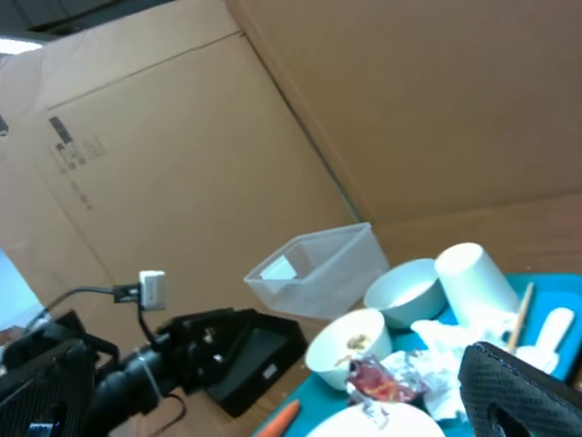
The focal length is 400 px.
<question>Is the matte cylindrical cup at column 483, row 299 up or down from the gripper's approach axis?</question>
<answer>Down</answer>
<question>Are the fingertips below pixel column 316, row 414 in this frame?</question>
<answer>No</answer>
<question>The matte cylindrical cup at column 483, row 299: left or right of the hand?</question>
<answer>Right</answer>
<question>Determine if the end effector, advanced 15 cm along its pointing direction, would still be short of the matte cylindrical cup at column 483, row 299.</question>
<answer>Yes</answer>
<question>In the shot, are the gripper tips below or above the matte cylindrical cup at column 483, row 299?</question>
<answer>Below</answer>
